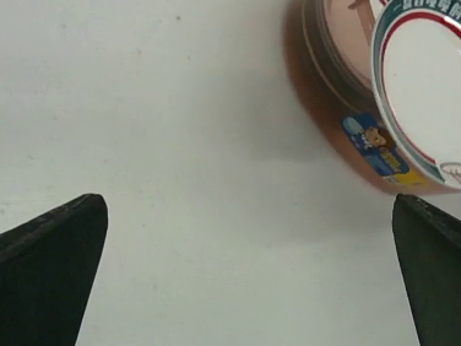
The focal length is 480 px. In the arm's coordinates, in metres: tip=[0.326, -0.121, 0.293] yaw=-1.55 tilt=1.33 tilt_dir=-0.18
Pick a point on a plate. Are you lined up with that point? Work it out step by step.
Plate: pixel (441, 74)
Where the gripper would land if lowered vertically: (20, 284)
Gap right in the image ≈ 0.317 m
Gap up in the image ≈ 0.211 m
Image right, in the arm's axes = (cos(yaw), sin(yaw)) = (cos(-1.55), sin(-1.55)) = (0.021, -1.000)
Image up, in the arm's axes = (-sin(yaw), cos(yaw)) = (1.000, 0.021)
Move = gap right · image right + gap up · image up = 0.317 · (0.021, -1.000) + 0.211 · (1.000, 0.021) = (0.218, -0.313) m
Target = tip + move = (0.326, -0.121) + (0.218, -0.313) = (0.544, -0.434) m
Distance to move = √(0.218² + (-0.313)²) = 0.381 m
Lined up (within 0.02 m)? 0.381 ≥ 0.02, so no
